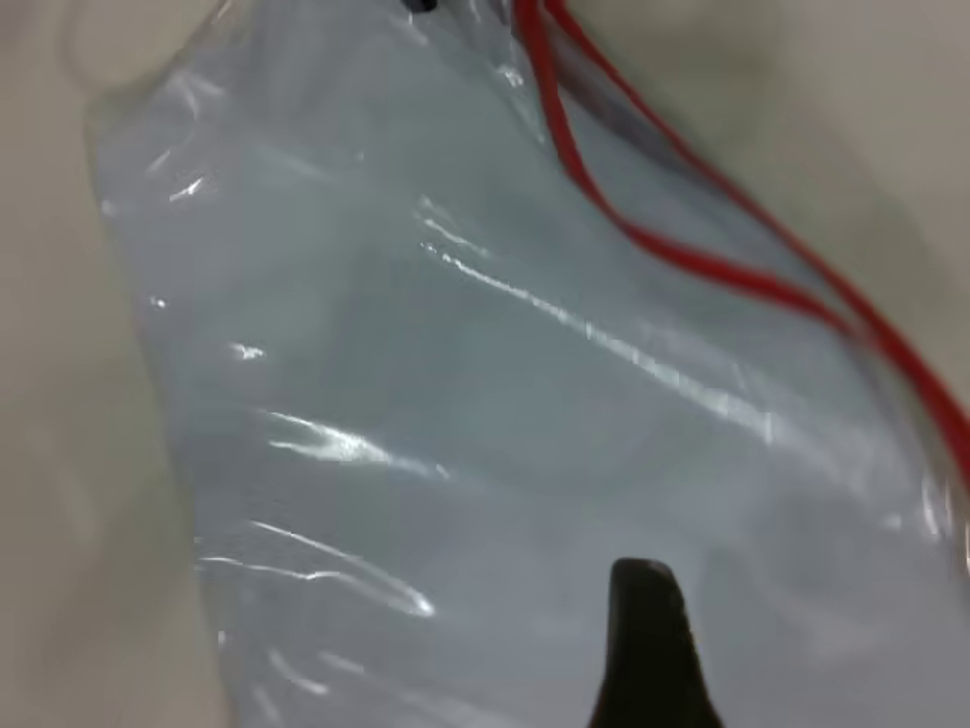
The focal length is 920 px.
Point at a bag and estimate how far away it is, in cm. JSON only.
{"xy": [455, 455], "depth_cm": 29.2}
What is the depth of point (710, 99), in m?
0.294
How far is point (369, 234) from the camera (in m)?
0.316
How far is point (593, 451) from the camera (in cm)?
28.0
